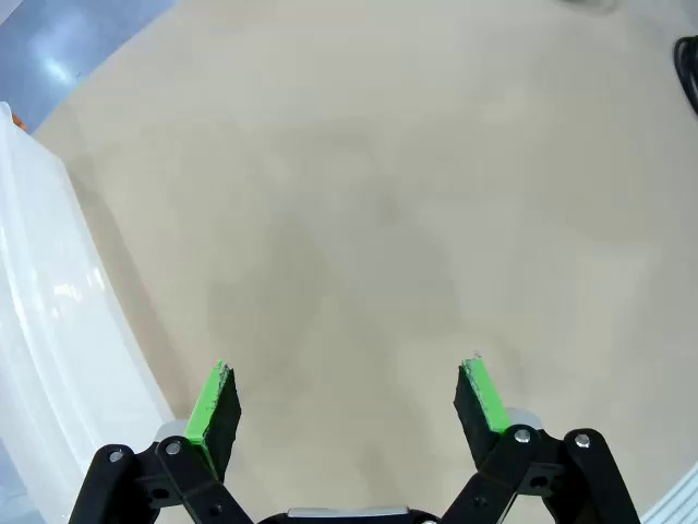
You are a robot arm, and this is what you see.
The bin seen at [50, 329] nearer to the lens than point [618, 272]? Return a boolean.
True
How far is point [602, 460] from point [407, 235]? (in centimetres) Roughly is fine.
18 centimetres
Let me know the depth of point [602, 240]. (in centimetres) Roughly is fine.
23 centimetres
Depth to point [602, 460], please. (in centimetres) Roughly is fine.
8 centimetres
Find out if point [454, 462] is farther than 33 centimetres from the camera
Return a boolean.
False
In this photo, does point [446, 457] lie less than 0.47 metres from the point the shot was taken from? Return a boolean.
True
